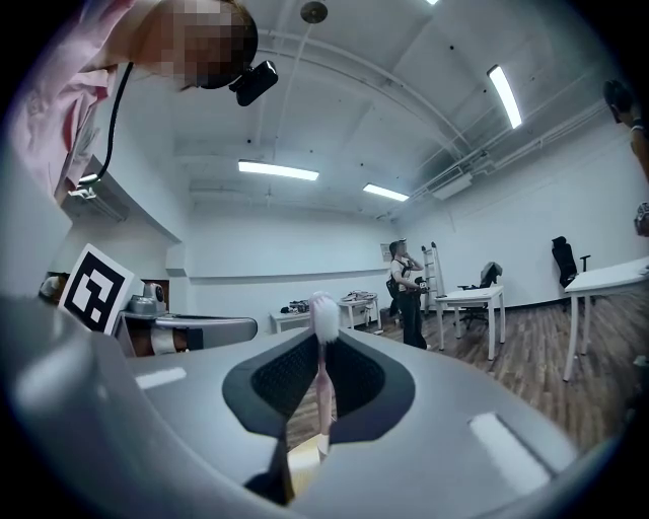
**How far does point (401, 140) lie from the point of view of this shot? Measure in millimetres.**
Approximately 2185 millimetres.

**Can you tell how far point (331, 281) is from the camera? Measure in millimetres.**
Approximately 3534 millimetres.

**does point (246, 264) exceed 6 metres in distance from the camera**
No.

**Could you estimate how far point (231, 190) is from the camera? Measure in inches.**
Approximately 105.3 inches.

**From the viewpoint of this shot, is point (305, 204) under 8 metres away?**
Yes.

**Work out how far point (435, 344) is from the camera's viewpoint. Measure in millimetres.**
Approximately 1813 millimetres.

